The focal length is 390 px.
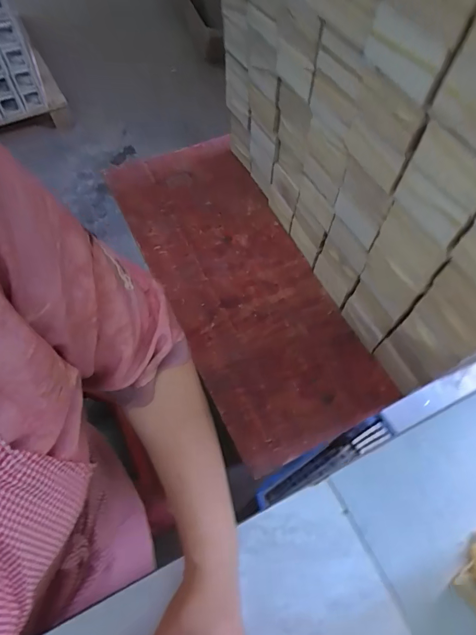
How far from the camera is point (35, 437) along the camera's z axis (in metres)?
0.236

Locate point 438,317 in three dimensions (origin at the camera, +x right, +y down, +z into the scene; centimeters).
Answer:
(28.7, 0.0, 55.2)

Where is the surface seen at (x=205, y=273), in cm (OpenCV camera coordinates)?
(-7.1, -9.5, 84.0)

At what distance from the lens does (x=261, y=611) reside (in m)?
0.367

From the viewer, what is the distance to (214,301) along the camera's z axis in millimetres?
782

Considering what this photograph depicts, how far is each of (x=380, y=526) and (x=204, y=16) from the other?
8.977ft

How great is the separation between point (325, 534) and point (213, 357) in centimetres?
40.1

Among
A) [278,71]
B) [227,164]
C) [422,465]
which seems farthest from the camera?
[227,164]

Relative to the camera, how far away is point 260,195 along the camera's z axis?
0.923m

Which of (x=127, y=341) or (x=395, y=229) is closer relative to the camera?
(x=127, y=341)

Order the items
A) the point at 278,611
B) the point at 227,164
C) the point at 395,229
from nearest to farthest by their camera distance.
the point at 278,611
the point at 395,229
the point at 227,164

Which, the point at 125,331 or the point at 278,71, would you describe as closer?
the point at 125,331

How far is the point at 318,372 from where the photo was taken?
29.38 inches

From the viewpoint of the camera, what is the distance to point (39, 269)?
8.36 inches

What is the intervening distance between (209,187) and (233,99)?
0.212 metres

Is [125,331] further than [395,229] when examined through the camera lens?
No

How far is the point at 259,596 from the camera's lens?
373mm

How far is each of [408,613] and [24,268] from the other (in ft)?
1.456

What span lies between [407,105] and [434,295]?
250 mm

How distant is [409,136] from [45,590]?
0.641 metres

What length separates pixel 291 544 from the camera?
398 mm

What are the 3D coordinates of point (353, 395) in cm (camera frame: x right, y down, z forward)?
(21.3, 14.4, 71.6)

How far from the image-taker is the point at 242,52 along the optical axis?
753 mm
